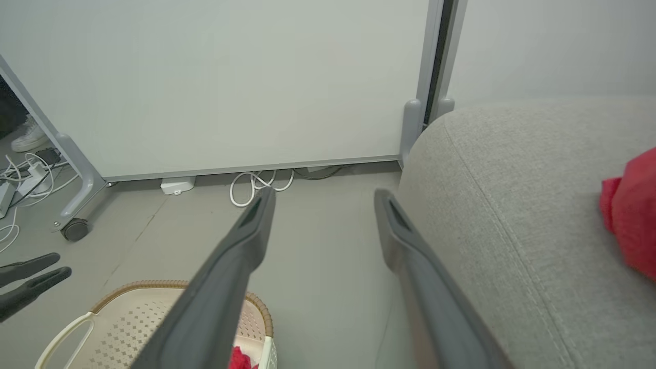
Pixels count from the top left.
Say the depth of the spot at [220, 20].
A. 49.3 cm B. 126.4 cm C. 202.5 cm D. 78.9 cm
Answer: A
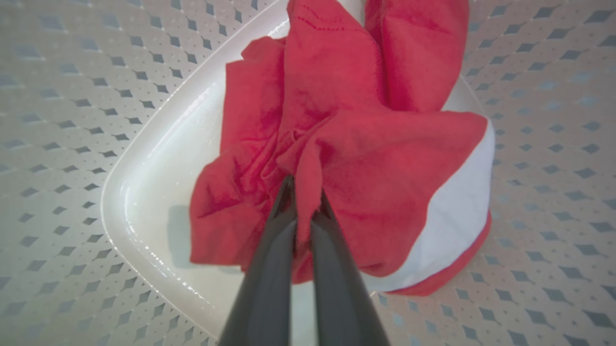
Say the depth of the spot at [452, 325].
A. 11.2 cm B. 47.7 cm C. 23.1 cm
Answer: A
